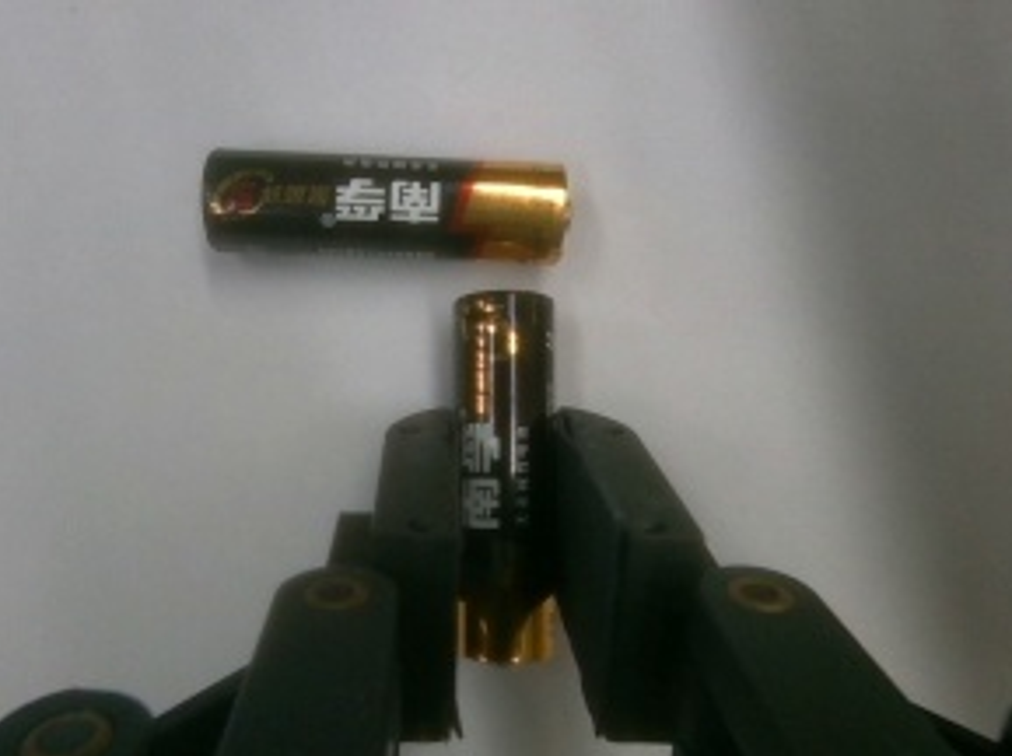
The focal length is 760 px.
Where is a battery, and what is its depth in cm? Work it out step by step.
Location: (358, 204)
Endpoints: (203, 199), (567, 212)
Size in pixels = √((567 - 203)² + (212 - 199)²) = 364 px
Real size ≈ 4.8 cm
Depth = focal length × real size / size in pixels = 760 × 4.8 / 364 = 10.0 cm
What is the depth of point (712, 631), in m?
0.063
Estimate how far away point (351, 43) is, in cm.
11.4
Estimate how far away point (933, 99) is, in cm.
11.4
